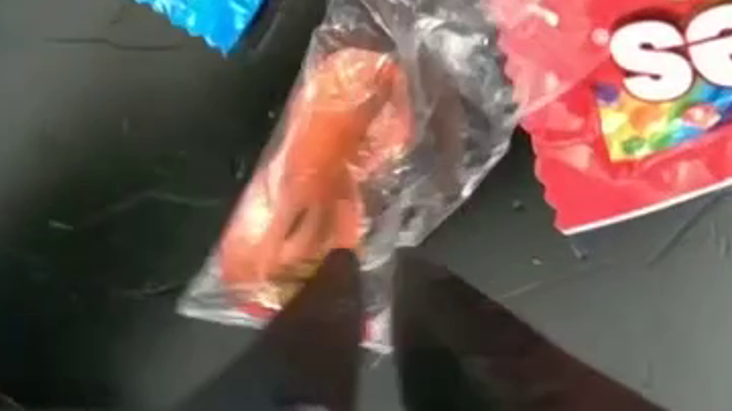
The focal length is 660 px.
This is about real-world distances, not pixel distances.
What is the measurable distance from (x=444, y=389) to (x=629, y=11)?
0.174ft

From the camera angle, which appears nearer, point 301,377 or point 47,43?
point 301,377

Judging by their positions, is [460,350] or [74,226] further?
[74,226]

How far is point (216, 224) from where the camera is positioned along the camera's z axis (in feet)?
0.375

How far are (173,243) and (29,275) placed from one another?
2.9cm

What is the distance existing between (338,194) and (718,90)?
53mm

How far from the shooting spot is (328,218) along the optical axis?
10.4 centimetres

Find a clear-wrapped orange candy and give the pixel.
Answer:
(334, 169)

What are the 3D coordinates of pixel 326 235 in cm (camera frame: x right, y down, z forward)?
(-0.7, 0.5, 10.5)

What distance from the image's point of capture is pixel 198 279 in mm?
117

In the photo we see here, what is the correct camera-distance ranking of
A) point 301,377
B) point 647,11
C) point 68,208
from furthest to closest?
1. point 68,208
2. point 647,11
3. point 301,377

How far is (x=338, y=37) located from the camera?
94 millimetres

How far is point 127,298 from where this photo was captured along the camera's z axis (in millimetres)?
120

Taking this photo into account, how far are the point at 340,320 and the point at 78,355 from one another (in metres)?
0.073

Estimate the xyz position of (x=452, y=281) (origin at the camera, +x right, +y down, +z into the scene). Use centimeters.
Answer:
(1.1, 1.0, 9.2)

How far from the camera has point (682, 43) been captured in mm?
88

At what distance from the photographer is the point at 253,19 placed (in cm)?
9.8

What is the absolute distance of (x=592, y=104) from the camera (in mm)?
93
